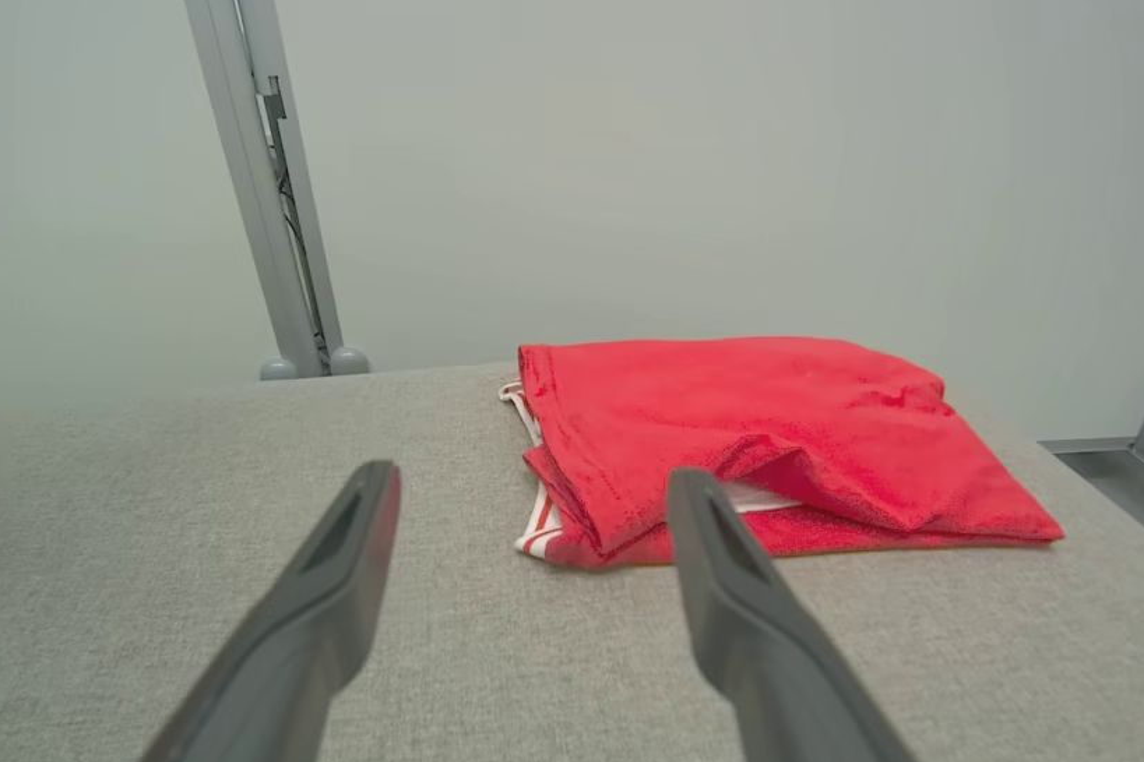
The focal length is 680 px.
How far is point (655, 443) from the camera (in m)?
0.27
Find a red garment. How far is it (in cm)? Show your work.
Position in the image: (808, 417)
Opposite edges: (525, 459), (976, 434)
Size in the image = √((976 - 525)² + (459 - 434)²) = 452 px
Real size ≈ 20.0 cm
Distance = focal length × real size / size in the image = 680 × 20.0 / 452 = 30.1 cm
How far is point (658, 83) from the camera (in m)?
0.60
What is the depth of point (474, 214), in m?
0.65
